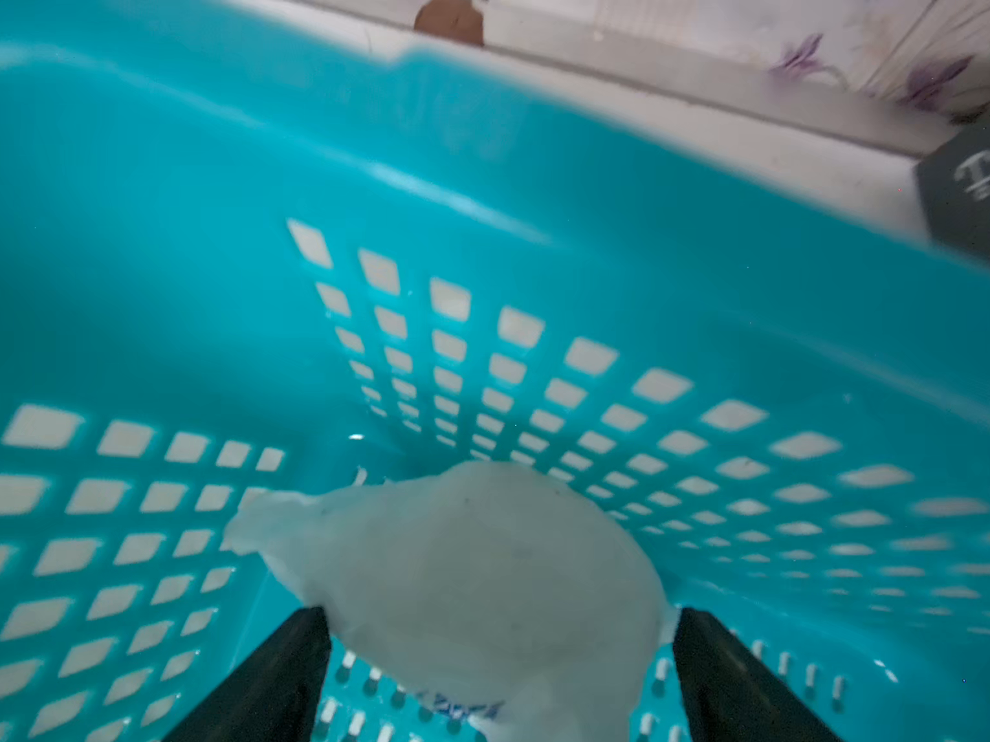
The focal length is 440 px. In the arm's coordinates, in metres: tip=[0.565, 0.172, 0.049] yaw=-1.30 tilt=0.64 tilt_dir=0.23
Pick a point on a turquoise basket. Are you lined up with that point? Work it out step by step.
Turquoise basket: pixel (138, 235)
Going straight down, the gripper lands at: (492, 579)
Gap right in the image ~ -0.051 m
Gap up in the image ~ 0.062 m
Image right, in the arm's axes = (cos(yaw), sin(yaw)) = (cos(-1.30), sin(-1.30)) = (0.267, -0.964)
Image up, in the arm's axes = (-sin(yaw), cos(yaw)) = (0.964, 0.267)
Move = gap right * image right + gap up * image up = -0.051 * (0.267, -0.964) + 0.062 * (0.964, 0.267) = (0.046, 0.066) m
New position = tip + move = (0.565, 0.172) + (0.046, 0.066) = (0.611, 0.238) m
Distance to move = sqrt(0.046**2 + 0.066**2) = 0.080 m
Lined up (within 0.02 m)? 0.080 >= 0.02, so no
